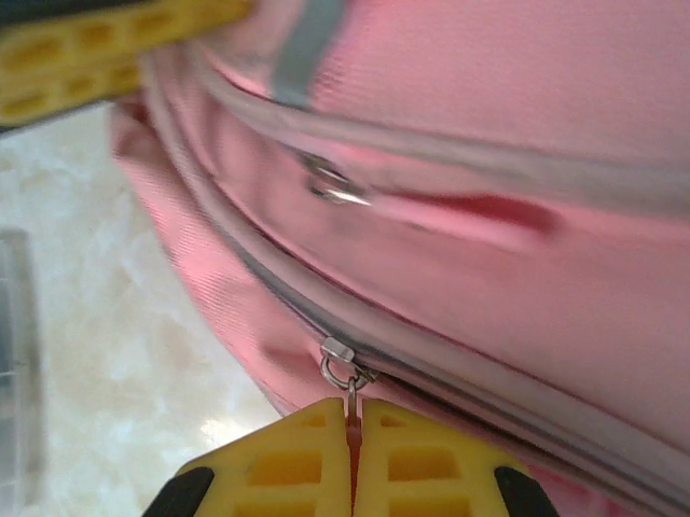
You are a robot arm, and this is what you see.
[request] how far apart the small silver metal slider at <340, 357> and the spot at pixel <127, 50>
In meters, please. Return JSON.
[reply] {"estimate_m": 0.084}
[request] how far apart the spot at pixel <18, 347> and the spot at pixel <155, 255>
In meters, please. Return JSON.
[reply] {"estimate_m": 0.085}
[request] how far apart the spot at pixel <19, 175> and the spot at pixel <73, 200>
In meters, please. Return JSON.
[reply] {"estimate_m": 0.044}
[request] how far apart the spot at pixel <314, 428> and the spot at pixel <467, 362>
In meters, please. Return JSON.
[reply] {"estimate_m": 0.040}
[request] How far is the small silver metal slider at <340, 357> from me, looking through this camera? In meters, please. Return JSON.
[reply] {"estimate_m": 0.109}
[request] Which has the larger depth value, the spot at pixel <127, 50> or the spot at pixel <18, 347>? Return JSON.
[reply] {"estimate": "spot at pixel <18, 347>"}
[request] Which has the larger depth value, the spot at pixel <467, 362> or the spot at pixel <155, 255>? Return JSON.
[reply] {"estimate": "spot at pixel <155, 255>"}
